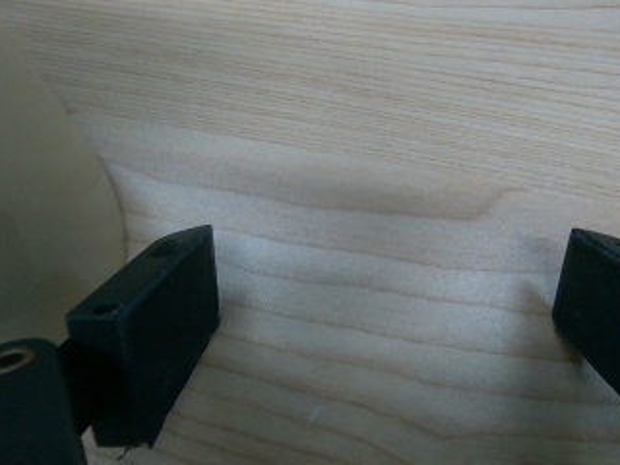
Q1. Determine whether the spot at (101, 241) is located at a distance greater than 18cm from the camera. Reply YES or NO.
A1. NO

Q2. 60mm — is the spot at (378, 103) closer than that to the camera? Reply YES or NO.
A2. NO

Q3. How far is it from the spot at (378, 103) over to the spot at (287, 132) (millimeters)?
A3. roughly 30mm

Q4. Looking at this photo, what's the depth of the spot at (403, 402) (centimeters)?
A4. roughly 9.1cm

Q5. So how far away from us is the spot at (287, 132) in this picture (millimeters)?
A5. roughly 127mm

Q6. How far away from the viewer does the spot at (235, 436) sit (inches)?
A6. roughly 3.6in

